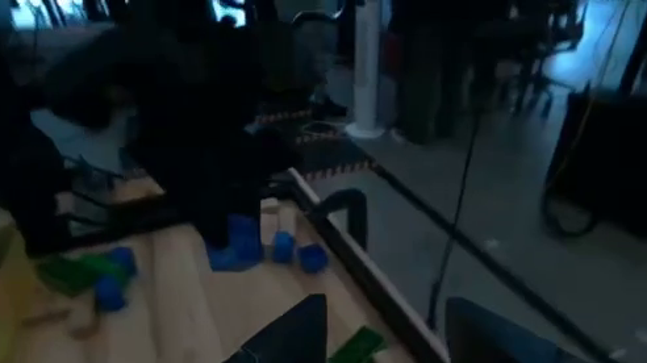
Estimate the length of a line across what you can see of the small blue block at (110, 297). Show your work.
True size ≈ 4.1 cm
Endpoints: (110, 276), (110, 311)
Size in pixels = 311 - 276 = 35 px
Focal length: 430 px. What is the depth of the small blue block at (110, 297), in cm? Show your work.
Distance = focal length · true size / size in pixels = 430 · 4.1 / 35 = 50.4 cm
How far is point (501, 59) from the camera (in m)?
3.32
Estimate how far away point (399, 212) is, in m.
2.29
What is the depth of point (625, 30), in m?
2.89
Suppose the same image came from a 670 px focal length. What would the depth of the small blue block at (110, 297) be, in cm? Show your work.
Distance = focal length · true size / size in pixels = 670 · 4.1 / 35 = 78.5 cm
